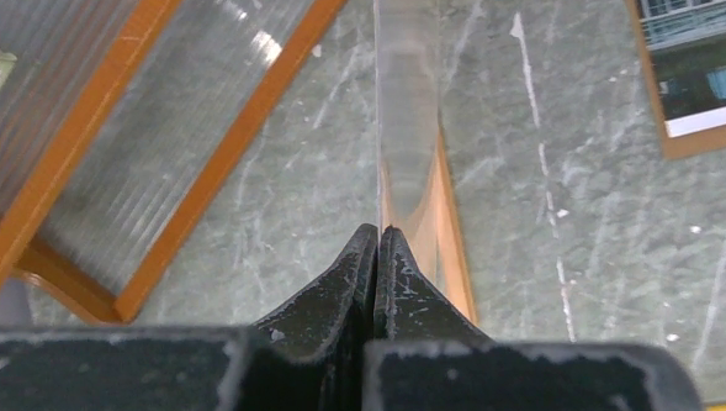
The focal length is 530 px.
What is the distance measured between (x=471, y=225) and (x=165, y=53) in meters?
0.321

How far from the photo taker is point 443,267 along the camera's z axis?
1.528ft

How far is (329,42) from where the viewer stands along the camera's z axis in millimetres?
472

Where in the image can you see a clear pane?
[401,96]

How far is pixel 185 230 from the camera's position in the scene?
1.625ft

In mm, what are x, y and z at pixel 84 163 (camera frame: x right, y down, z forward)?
(-262, -40, 519)

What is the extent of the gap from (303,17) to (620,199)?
0.315 meters

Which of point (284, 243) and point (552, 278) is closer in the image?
point (552, 278)

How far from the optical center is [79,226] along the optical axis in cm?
52.6

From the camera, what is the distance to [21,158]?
1.189ft

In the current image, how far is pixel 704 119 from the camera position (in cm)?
41.5

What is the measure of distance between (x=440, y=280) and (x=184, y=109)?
0.281 metres

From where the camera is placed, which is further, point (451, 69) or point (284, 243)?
point (284, 243)

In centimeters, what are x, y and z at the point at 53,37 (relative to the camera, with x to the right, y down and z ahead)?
(-20.2, -11.0, 35.5)

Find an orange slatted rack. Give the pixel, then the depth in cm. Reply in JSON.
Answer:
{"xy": [240, 132], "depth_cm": 47.2}

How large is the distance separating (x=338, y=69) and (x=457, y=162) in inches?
5.30

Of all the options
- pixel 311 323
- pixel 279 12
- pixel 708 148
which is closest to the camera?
pixel 311 323

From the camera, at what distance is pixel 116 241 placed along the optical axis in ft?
1.707

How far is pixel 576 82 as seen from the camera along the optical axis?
0.437 metres
